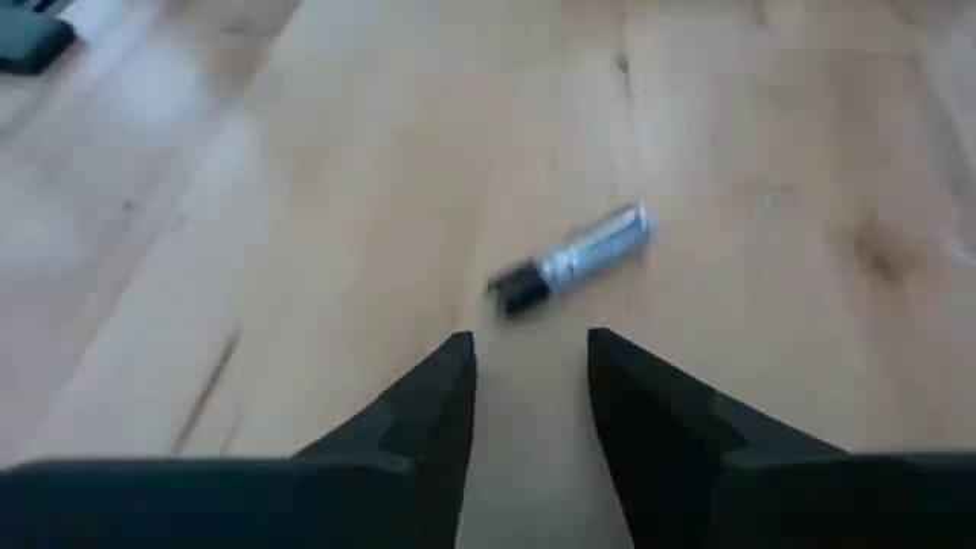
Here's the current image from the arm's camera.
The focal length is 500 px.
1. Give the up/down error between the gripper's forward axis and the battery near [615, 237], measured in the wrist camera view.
up: 2.3 centimeters
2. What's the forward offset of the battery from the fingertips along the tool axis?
about 1.6 centimeters
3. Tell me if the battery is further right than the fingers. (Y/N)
Y
